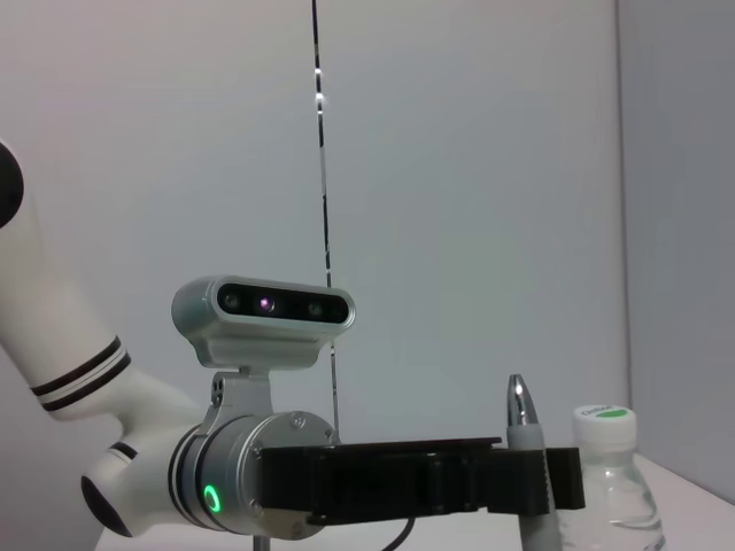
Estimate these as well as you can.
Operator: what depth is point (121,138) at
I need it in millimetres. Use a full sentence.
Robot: Relative to the camera, point (121,138) sits at a depth of 760mm.
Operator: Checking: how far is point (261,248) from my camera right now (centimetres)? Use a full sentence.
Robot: Point (261,248) is at a depth of 78.7cm.
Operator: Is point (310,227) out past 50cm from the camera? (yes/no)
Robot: yes
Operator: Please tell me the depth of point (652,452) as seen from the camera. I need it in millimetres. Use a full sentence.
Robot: Point (652,452) appears at a camera distance of 807mm.
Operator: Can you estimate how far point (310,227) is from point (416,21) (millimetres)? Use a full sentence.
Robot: The segment joining point (416,21) and point (310,227) has a length of 267mm.
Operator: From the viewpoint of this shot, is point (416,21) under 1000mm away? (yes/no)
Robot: yes
